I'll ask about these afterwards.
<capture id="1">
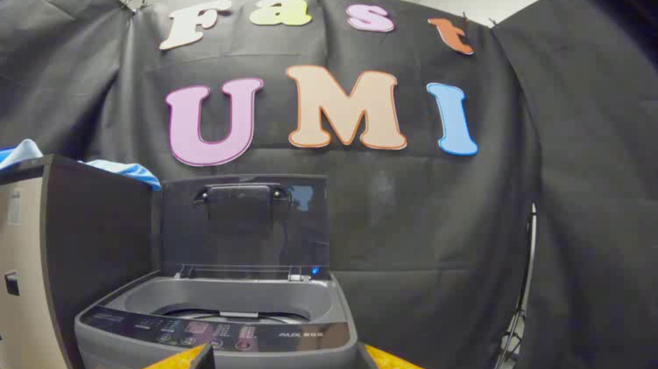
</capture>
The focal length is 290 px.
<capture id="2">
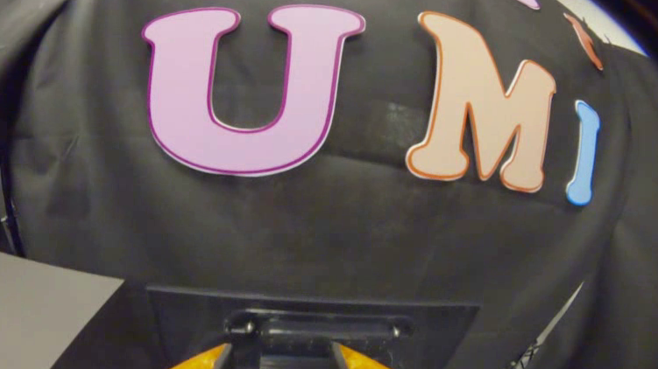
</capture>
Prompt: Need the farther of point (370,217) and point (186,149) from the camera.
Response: point (370,217)

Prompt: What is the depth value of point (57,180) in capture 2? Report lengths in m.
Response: 0.323 m

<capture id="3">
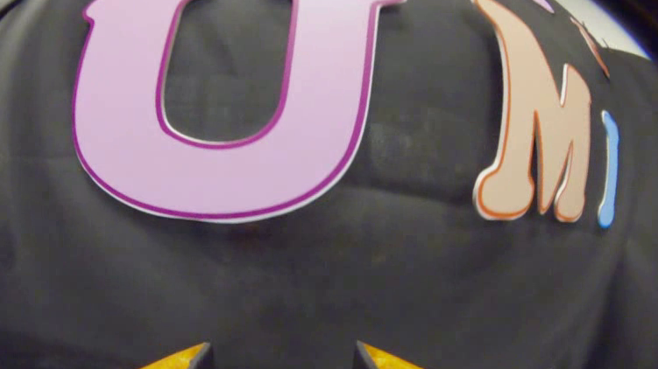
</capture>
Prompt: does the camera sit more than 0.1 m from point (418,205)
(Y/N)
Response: Y

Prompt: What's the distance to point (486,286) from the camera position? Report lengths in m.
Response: 0.314 m

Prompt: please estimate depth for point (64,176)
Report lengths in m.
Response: 0.186 m

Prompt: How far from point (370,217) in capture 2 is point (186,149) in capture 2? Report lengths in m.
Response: 0.293 m

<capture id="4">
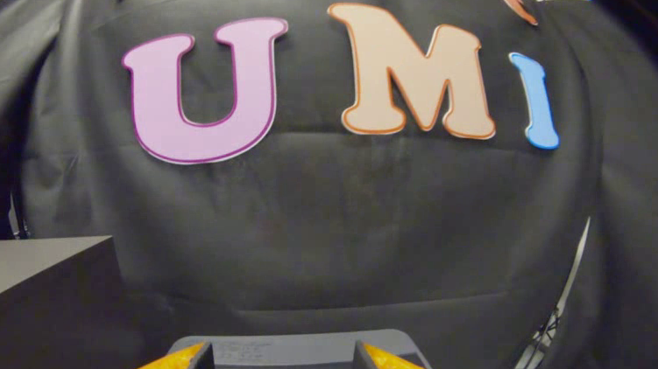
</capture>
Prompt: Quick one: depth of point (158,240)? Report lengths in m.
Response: 0.450 m

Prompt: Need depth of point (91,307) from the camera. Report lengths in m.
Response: 0.198 m

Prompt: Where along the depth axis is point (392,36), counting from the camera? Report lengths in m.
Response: 0.481 m

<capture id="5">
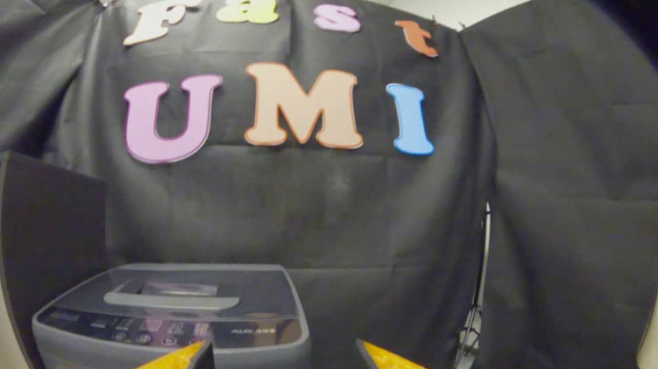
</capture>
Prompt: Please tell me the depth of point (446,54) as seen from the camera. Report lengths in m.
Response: 1.045 m

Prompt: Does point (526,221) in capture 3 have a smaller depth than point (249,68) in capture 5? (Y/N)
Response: Y

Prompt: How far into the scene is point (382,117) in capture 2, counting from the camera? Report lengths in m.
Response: 0.394 m

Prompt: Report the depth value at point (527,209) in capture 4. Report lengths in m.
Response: 0.590 m

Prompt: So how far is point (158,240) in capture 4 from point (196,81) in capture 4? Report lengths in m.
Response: 0.339 m

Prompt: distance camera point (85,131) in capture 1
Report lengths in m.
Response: 0.652 m

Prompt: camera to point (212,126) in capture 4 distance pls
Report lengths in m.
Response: 0.445 m

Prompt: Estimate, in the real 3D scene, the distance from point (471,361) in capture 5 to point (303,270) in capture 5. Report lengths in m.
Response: 0.962 m

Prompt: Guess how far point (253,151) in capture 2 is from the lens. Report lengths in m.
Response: 0.379 m

